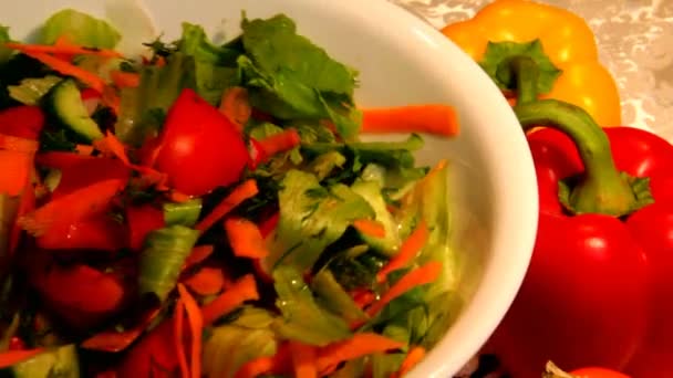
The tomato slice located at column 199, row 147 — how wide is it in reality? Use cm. 3.4 cm.
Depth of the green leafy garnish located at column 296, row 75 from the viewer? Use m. 0.483 m.
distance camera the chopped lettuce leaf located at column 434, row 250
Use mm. 455 mm.
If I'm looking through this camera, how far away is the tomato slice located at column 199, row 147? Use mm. 435 mm.
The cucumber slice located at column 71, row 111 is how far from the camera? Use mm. 464 mm.
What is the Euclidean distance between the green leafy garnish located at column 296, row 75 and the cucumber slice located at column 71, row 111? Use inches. 3.3 in.
